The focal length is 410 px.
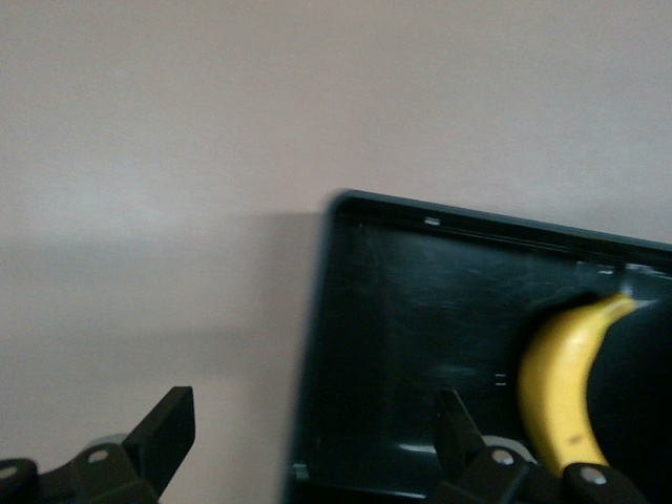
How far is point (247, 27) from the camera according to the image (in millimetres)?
295

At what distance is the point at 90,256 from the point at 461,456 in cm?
30.2

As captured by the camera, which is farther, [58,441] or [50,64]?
[58,441]

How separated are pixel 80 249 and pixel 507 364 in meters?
0.34

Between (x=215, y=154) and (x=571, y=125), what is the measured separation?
26.9 centimetres

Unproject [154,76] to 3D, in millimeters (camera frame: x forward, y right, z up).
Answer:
(297, -136, 133)

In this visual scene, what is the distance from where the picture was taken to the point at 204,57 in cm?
29.7

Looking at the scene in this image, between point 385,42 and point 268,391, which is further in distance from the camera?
point 268,391

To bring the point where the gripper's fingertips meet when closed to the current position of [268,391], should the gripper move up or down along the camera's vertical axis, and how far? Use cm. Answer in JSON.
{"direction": "down", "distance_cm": 4.4}

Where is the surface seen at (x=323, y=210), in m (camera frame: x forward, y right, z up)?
(0.309, -0.012, 0.035)

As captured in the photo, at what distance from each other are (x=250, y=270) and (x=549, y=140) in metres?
0.25

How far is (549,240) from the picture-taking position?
0.910 feet

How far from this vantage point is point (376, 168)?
306 millimetres

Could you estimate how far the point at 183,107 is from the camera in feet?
0.98

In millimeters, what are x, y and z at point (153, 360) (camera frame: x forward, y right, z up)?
(318, -146, -82)

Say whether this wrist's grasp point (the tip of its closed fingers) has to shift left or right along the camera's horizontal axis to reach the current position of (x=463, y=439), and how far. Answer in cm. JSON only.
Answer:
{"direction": "right", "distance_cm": 4.6}

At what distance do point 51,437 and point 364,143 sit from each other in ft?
1.11

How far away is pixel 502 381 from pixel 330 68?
27.6cm

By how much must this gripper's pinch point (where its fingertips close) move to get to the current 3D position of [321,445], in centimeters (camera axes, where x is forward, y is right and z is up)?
(16.1, -0.4, -9.0)

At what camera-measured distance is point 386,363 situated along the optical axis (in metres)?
0.32

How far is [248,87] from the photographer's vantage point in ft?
0.98

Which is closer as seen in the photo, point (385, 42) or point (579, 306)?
point (385, 42)

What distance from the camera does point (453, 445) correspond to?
124 millimetres

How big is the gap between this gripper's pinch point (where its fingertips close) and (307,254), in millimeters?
161

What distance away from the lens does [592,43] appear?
30.0 cm
